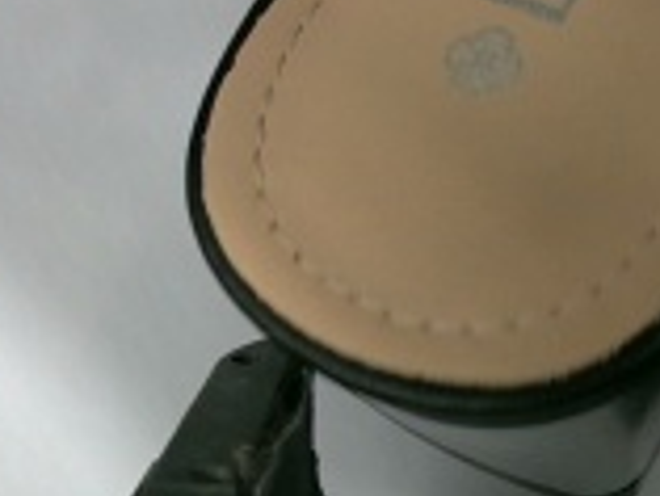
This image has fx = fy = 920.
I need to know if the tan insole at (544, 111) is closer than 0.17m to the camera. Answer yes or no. Yes.
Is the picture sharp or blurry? The picture is rather blurry, with soft edges and little fine detail.
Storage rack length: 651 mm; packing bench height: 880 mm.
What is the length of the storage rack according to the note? The storage rack is 651 mm long.
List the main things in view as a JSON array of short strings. ["tan insole with stitching", "black shoe rim", "faint grey printed marks", "dark gripper finger", "pale grey background"]
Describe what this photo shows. A close-up shows the rounded end of what looks like a shoe, with a tan inner surface, a line of stitching and a black rim. A dark gripper finger reaches in from the bottom left, and the background is plain pale grey.
